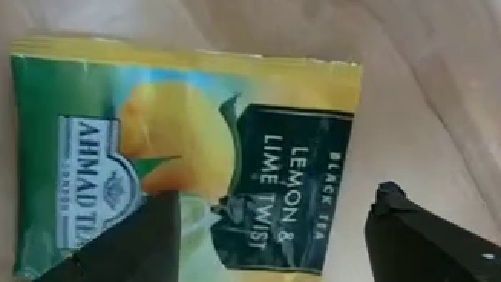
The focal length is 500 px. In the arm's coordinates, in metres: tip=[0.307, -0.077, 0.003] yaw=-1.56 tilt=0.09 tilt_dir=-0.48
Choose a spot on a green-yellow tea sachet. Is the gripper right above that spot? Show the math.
Green-yellow tea sachet: at (186, 173)
Spot straight below the gripper: (279, 198)
Offset right in the image ≈ -0.022 m
Offset up in the image ≈ 0.007 m
Image right, in the arm's axes = (cos(yaw), sin(yaw)) = (cos(-1.56), sin(-1.56)) = (0.011, -1.000)
Image up, in the arm's axes = (-sin(yaw), cos(yaw)) = (1.000, 0.011)
Move = offset right × image right + offset up × image up = -0.022 × (0.011, -1.000) + 0.007 × (1.000, 0.011) = (0.007, 0.022) m
Target = tip + move = (0.307, -0.077) + (0.007, 0.022) = (0.314, -0.055) m
Distance to move = √(0.007² + 0.022²) = 0.023 m
Lined up (within 0.02 m)? 0.023 ≥ 0.02, so no
